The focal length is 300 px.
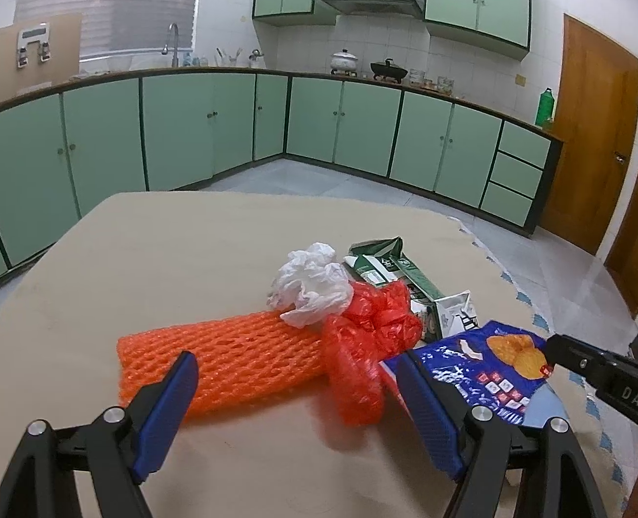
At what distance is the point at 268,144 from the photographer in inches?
88.12

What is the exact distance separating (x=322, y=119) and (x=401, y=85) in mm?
684

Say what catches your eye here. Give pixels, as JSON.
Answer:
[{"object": "orange net", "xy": [219, 359]}]

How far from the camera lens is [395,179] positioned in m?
2.132

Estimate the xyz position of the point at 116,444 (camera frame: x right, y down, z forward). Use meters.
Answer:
(-0.051, 0.047, 0.052)

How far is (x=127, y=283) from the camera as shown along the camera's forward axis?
0.229 meters

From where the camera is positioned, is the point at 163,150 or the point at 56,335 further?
the point at 163,150

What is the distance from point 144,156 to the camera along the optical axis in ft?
4.298

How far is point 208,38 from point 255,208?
7.638 ft

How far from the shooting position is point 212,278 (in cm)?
25.3

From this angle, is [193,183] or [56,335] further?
[193,183]

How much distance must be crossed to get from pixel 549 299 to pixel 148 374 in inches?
65.51

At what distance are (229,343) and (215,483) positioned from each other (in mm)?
84

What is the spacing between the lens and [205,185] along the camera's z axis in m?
1.799

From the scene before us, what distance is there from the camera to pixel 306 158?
94.78 inches

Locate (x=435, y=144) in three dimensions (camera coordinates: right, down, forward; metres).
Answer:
(0.820, -0.795, 1.865)

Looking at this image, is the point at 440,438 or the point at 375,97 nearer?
the point at 440,438

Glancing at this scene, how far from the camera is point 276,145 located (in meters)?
2.334
